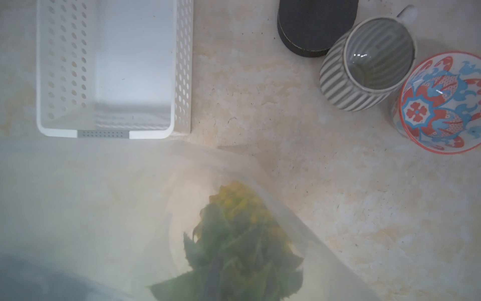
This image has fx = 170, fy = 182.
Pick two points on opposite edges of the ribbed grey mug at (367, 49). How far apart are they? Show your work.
Actual span ≈ 8.5 cm
Edges: (351, 28), (398, 87)
Apparent span = √((398 - 351)² + (87 - 28)²) = 75 px
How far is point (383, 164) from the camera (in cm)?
26.9
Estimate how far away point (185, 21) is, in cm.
25.0
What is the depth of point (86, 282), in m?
0.317
